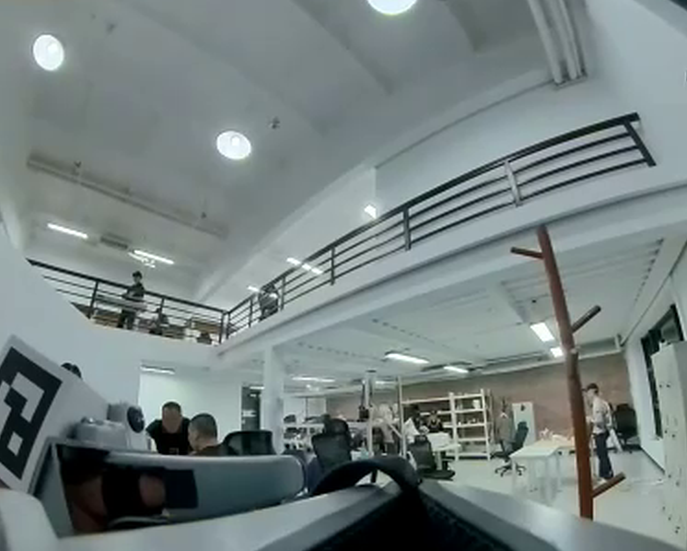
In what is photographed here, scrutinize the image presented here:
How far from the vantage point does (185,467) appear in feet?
0.37

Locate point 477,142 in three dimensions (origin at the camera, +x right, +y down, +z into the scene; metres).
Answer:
(1.559, -1.736, 3.182)

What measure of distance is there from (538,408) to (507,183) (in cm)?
523.7

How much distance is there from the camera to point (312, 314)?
3.92m

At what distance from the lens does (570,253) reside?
1.77m

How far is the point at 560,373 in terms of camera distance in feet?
15.35

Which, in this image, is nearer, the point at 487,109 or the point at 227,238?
the point at 487,109

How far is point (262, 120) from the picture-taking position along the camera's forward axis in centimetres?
494.4

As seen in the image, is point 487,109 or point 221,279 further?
point 221,279

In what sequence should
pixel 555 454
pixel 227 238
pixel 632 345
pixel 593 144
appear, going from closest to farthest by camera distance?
pixel 593 144 → pixel 555 454 → pixel 632 345 → pixel 227 238

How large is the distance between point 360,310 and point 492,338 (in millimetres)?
3059

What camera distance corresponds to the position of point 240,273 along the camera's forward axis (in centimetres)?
778.0

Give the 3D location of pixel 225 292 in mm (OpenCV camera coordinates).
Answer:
(-3604, 409, 8687)

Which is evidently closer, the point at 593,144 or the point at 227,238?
the point at 593,144

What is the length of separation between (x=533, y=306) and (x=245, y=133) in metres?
5.70

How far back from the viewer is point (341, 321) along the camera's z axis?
344.4 cm

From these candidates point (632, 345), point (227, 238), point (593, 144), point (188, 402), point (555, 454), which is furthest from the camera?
point (227, 238)

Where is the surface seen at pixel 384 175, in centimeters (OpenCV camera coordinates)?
(57.4, -154.5, 433.5)

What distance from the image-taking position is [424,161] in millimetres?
3766

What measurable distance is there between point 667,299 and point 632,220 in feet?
7.12

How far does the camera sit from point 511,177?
8.325 ft

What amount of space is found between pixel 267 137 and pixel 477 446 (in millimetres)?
7935

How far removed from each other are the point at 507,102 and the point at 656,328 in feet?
15.52
